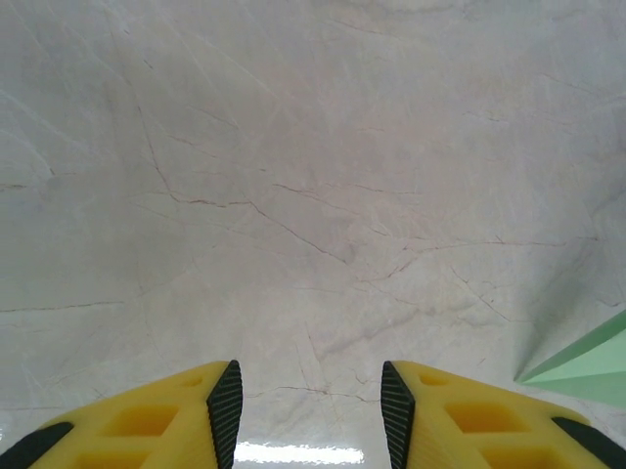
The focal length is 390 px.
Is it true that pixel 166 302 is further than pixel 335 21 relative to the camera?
No

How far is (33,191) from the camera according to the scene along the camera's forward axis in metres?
0.152

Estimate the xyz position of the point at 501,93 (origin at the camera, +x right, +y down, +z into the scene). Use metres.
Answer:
(0.129, -0.095, 0.253)

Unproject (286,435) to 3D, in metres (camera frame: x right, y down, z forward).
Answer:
(-0.010, 0.098, 0.187)

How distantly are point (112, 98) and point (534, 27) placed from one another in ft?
0.916

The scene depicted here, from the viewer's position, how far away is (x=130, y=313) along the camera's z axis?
0.536 feet

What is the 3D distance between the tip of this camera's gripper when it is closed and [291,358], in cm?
10.1

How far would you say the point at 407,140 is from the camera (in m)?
0.223

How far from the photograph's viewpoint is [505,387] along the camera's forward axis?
9.56 inches

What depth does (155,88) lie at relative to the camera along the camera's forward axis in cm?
17.1

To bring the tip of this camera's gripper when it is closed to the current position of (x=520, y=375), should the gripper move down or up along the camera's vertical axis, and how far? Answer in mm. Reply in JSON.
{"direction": "down", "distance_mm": 56}

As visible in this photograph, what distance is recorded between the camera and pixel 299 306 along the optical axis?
0.193 metres

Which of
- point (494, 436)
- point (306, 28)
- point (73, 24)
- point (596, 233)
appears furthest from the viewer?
point (596, 233)

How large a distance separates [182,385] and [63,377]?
11.0 cm

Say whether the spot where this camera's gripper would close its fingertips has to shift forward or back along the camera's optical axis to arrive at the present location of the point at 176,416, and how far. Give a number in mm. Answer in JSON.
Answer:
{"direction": "back", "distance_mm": 26}

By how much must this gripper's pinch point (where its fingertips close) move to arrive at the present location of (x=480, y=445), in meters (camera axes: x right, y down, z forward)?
(0.025, -0.003, -0.035)

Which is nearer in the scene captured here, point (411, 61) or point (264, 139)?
point (264, 139)

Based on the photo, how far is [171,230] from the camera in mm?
171

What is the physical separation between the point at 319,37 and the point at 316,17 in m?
0.011

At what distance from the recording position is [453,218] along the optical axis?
233 millimetres

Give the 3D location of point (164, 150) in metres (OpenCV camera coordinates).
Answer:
(-0.064, -0.038, 0.172)

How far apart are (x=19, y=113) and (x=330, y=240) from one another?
0.477 ft

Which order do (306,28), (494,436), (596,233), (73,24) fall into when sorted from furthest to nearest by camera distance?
(596,233), (306,28), (73,24), (494,436)

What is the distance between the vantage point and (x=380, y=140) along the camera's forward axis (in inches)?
8.49

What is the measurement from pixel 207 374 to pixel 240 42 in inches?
6.47

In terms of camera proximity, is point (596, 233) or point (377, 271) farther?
point (596, 233)

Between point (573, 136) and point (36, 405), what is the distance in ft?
1.172
